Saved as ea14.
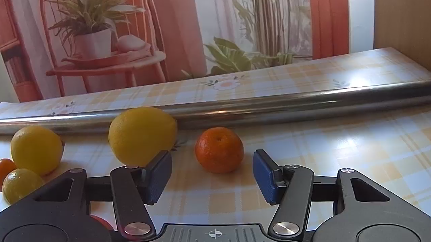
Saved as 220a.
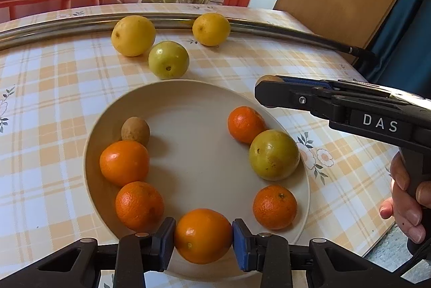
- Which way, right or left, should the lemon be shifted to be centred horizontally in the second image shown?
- right
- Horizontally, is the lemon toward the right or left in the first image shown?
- left
